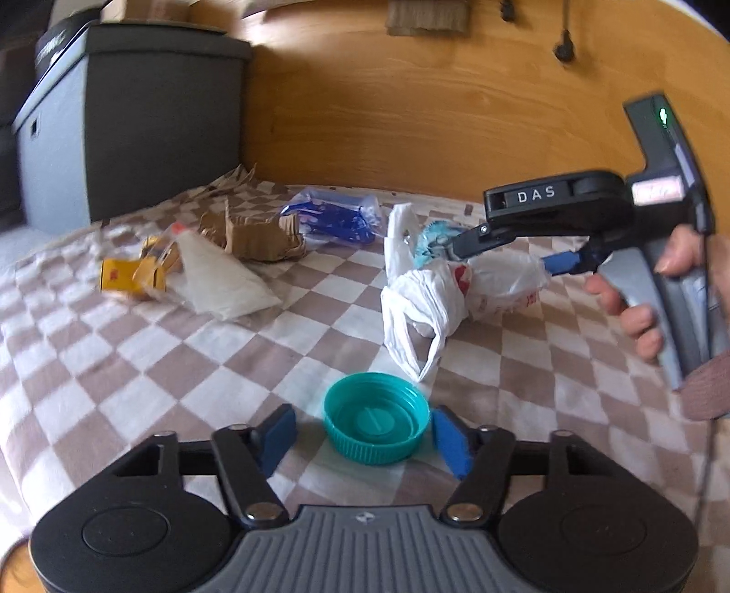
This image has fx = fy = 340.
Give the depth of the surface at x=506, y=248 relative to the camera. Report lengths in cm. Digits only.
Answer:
42.8
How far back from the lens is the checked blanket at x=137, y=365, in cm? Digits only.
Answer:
17.8
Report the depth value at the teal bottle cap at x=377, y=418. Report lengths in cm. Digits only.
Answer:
15.7
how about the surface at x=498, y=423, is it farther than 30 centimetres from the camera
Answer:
no
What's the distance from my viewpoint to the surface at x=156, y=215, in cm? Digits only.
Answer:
44.3
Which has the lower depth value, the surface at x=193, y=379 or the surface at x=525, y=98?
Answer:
surface at x=193, y=379
